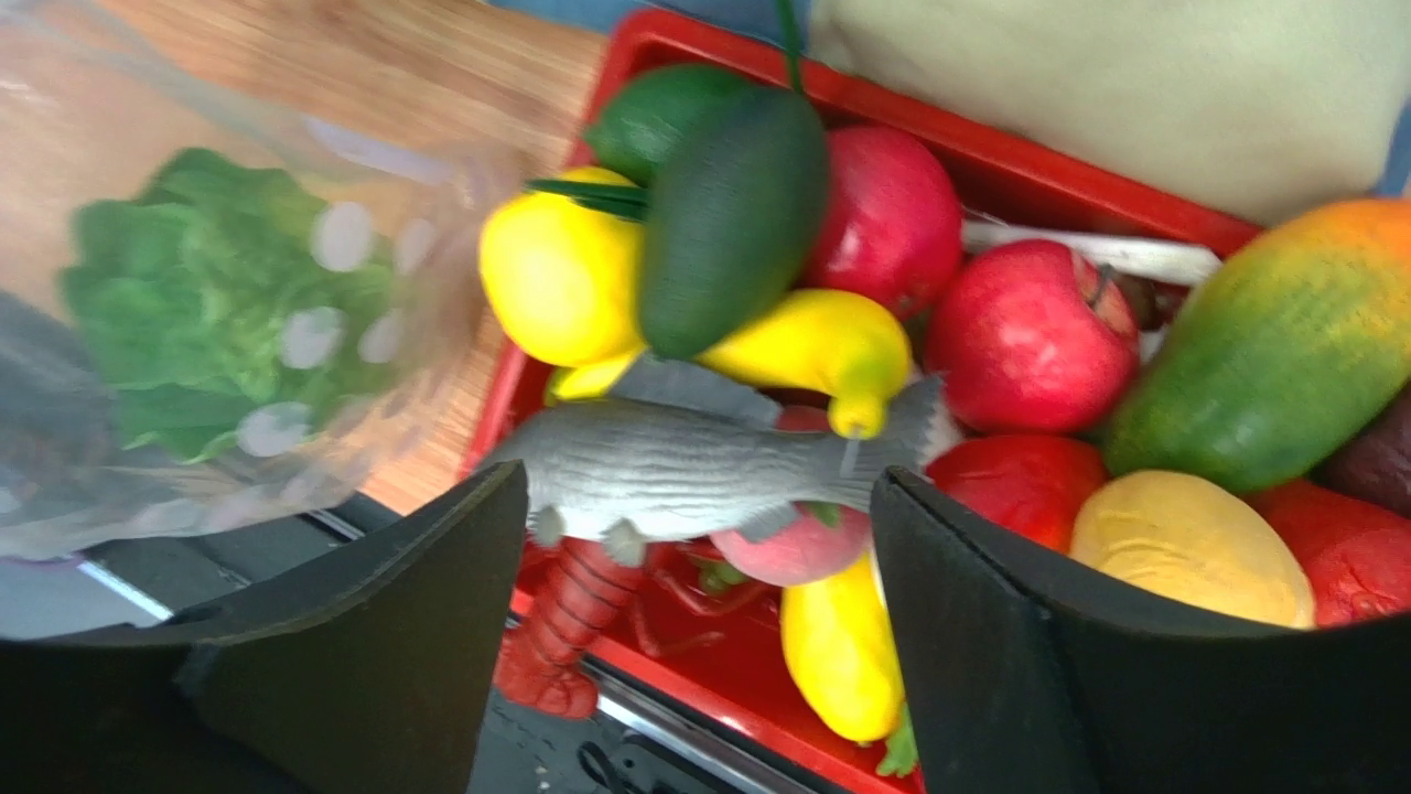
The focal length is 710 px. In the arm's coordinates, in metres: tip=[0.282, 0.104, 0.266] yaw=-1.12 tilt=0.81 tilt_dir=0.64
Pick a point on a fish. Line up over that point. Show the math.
Fish: pixel (658, 461)
Going straight down, the gripper lands at: (757, 414)
Error right in the image: about -0.037 m
Error up in the image: about -0.019 m
Image right, in the arm's axes = (cos(yaw), sin(yaw)) = (cos(-1.12), sin(-1.12)) = (0.436, -0.900)
Image up, in the arm's axes = (-sin(yaw), cos(yaw)) = (0.900, 0.436)
Move = error right * image right + error up * image up = -0.037 * (0.436, -0.900) + (-0.019) * (0.900, 0.436) = (-0.033, 0.025) m
Target = tip + move = (0.282, 0.104) + (-0.033, 0.025) = (0.249, 0.129) m
Length of the move = sqrt((-0.033)^2 + 0.025^2) = 0.041 m
Lined up before the move (within 0.02 m)? 0.041 >= 0.02, so no
